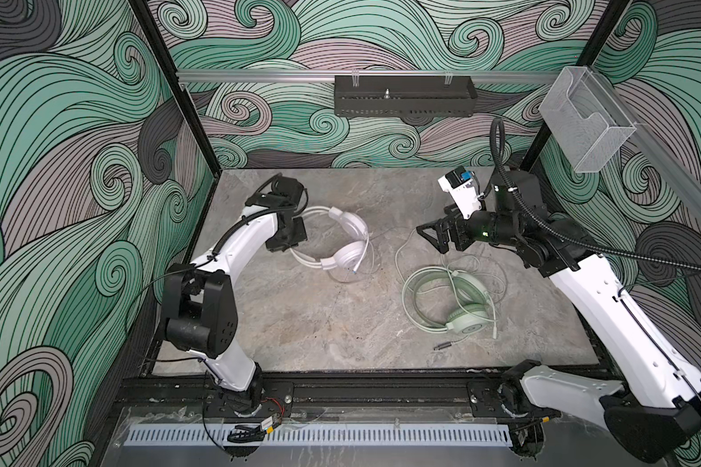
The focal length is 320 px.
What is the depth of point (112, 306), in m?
0.753
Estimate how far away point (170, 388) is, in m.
0.766
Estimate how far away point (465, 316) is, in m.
0.782
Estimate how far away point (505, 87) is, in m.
1.037
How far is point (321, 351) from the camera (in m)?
0.823
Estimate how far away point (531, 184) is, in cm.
49.1
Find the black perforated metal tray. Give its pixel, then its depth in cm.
(384, 96), 93.0 cm
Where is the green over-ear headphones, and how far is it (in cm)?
(470, 317), 77.8 cm
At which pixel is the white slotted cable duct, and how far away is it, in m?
(201, 434), 0.707 m
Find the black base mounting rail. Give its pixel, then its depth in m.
(191, 395), 0.753 m
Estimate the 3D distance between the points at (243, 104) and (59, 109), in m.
0.519
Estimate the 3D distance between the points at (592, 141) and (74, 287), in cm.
119.5
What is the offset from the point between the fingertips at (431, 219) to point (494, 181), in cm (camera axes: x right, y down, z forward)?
6.1, -7.3, -17.1
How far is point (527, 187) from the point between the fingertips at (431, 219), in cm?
23.5
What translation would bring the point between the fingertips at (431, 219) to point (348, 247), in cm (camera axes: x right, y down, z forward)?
-18.3, 8.1, 13.3
